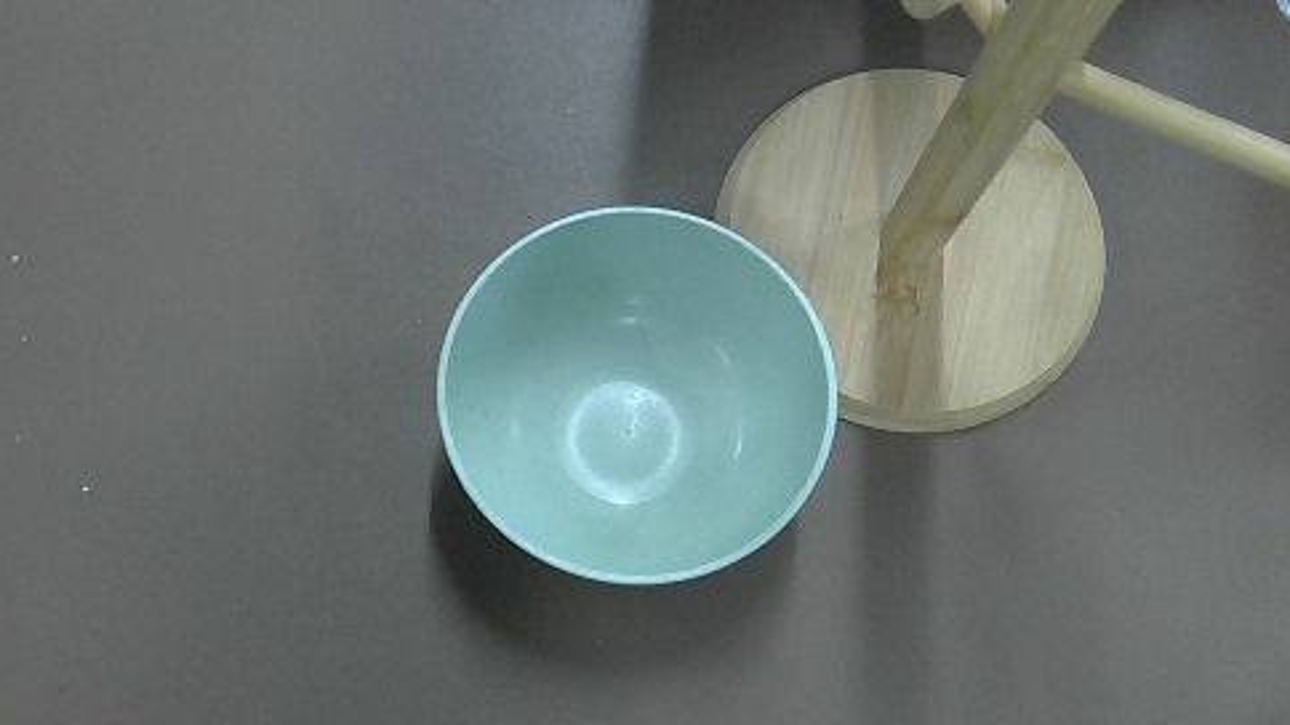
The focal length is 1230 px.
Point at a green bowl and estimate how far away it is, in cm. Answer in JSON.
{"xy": [638, 369], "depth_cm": 46.5}
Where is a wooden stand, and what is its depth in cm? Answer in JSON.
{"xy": [928, 209], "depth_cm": 43.2}
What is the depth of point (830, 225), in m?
0.48
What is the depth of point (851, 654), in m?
0.45
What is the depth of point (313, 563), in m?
0.46
